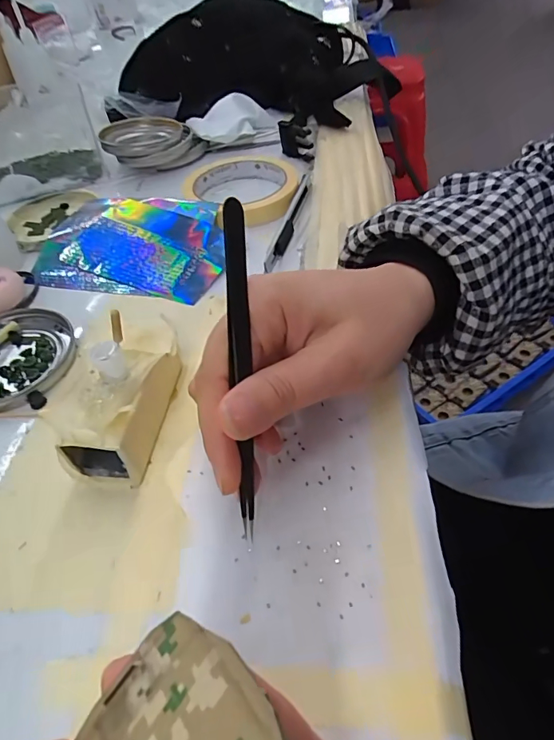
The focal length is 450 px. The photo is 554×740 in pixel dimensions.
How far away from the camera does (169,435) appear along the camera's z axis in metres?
0.23

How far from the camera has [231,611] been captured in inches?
6.76

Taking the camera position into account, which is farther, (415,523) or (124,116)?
(124,116)

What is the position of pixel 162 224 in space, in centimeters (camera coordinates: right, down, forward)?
(-8.8, -11.2, 34.6)

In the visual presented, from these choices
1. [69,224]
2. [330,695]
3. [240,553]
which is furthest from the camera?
[69,224]

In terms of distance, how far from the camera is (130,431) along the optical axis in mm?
199

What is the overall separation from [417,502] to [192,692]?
0.14m

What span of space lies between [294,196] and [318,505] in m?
0.26

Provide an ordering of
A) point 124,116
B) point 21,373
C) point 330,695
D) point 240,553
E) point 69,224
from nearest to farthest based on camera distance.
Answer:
point 330,695, point 240,553, point 21,373, point 69,224, point 124,116

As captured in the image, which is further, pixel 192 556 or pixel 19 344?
pixel 19 344

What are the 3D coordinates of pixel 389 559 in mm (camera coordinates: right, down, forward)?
(45, 76, 181)

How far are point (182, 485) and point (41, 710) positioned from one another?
0.09 metres

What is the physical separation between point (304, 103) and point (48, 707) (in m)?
0.51

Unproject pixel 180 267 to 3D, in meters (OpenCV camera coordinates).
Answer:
(-0.068, -0.073, 0.321)

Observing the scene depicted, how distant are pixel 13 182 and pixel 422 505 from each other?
1.407ft

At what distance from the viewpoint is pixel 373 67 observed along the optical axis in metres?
0.46

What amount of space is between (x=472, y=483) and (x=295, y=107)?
0.40 meters

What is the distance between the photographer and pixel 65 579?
18.6 centimetres

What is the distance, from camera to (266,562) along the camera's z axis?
0.18 meters

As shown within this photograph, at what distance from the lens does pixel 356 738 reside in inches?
5.52

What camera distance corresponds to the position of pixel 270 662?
158 millimetres

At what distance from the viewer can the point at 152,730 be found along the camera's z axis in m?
0.08

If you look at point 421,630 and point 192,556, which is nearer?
point 421,630
